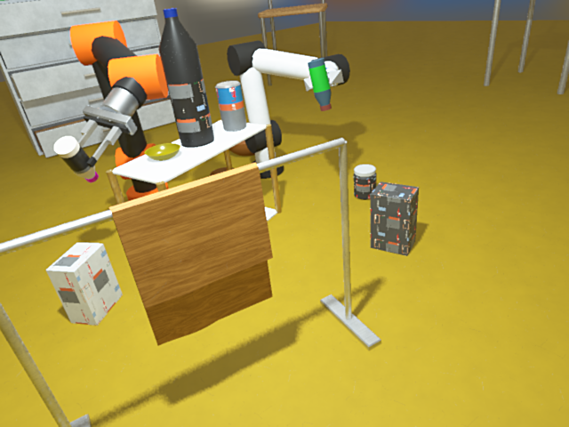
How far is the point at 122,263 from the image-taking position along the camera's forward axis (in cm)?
110.0

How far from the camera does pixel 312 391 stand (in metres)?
0.698

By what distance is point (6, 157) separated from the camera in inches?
80.32

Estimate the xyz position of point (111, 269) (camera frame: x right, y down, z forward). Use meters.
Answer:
(-0.398, 0.130, 0.941)

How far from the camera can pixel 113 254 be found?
1.144m

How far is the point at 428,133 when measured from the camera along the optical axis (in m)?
1.720

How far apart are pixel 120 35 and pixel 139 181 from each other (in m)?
0.457

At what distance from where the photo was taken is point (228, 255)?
601 mm

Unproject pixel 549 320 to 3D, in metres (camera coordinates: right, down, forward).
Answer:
(0.507, 0.205, 0.781)

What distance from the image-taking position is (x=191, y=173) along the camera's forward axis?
1.610 m

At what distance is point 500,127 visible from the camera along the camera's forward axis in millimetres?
1699

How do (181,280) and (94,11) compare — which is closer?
(181,280)

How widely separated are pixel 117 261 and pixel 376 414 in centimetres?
78.2

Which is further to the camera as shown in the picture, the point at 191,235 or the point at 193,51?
the point at 193,51

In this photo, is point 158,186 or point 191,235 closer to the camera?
point 191,235

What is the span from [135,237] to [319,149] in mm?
291

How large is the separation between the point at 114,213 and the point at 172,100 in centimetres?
56.1
